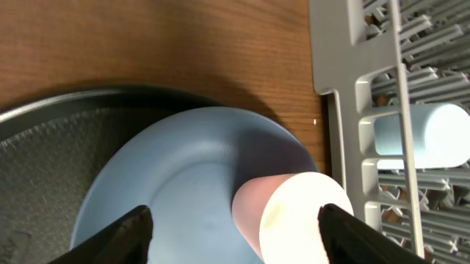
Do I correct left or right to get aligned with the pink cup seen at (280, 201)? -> right
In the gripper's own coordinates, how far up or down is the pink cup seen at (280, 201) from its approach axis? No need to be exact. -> 4 cm down
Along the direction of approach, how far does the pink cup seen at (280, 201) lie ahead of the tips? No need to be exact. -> 5 cm
